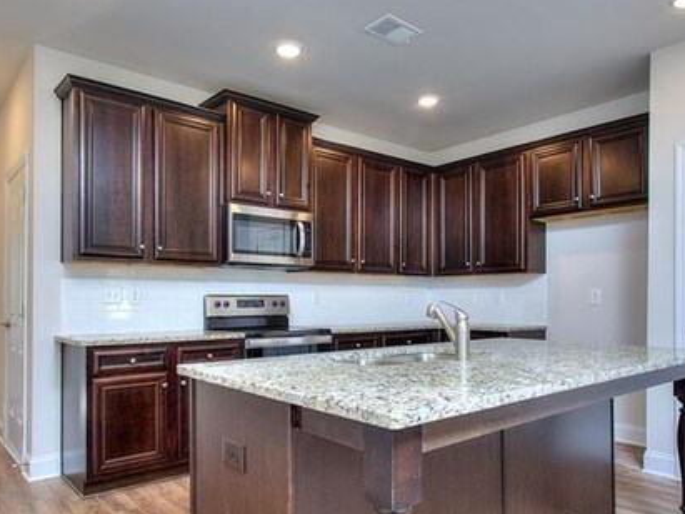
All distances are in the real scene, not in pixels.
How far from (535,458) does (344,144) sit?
3507mm

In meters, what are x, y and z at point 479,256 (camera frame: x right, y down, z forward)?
(1.23, 0.00, 4.88)

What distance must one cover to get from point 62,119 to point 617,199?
3.80 metres

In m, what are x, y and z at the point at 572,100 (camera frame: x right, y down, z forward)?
(1.79, -1.20, 4.32)

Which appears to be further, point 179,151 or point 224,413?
point 179,151

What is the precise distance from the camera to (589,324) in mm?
4385

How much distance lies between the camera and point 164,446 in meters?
3.16

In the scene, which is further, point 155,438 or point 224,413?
point 155,438

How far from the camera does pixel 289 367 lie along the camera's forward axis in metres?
1.66

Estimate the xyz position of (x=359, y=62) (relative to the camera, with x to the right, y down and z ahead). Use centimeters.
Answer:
(11, -126, 362)

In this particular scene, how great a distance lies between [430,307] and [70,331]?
2.43m

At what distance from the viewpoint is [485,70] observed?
375 cm

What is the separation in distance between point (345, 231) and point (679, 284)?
2493mm

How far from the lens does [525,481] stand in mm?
2038

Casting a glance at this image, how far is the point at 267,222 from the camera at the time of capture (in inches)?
157

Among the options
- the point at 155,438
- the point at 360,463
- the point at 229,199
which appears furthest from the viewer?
the point at 229,199

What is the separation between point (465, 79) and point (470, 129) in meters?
1.19

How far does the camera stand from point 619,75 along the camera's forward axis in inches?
151

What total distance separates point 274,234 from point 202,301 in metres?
0.74

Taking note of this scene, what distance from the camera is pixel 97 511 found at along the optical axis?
269 cm

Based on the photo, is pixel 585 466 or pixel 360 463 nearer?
pixel 360 463

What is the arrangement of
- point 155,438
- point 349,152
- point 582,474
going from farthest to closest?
1. point 349,152
2. point 155,438
3. point 582,474

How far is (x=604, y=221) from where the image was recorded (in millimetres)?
4333
